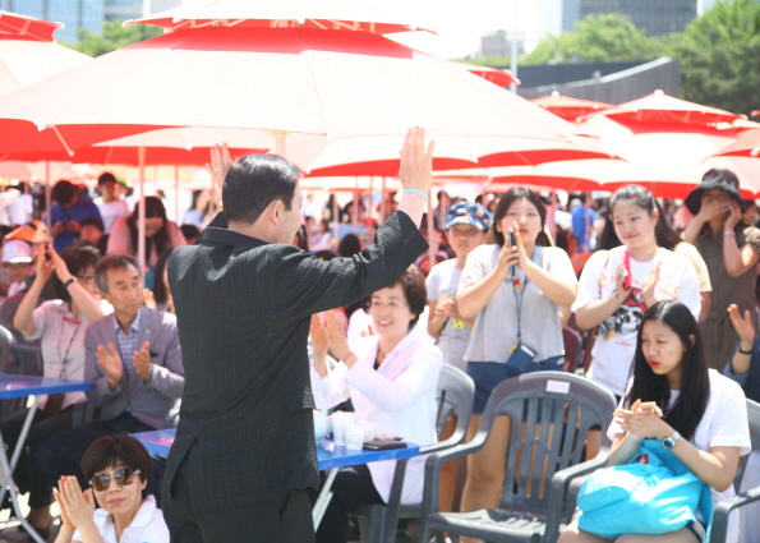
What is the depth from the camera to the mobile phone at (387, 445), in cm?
414.1
